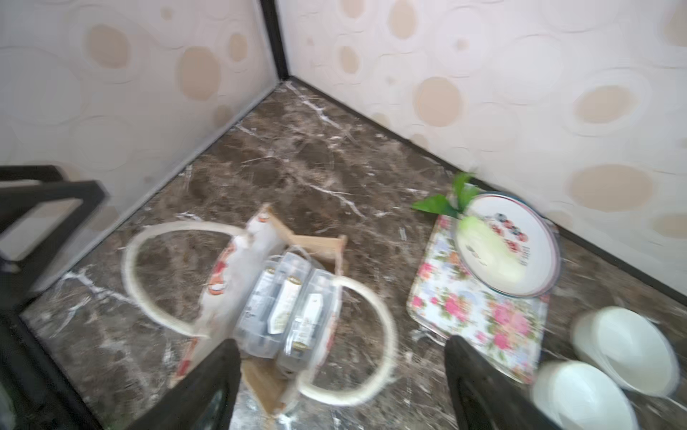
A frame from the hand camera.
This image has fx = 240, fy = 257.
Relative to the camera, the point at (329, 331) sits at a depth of 29 centimeters.
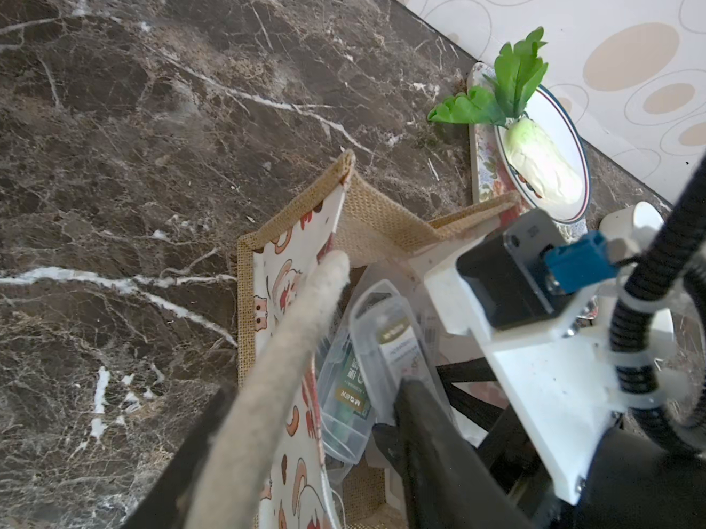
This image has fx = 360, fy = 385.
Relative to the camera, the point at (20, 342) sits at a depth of 20 centimeters.
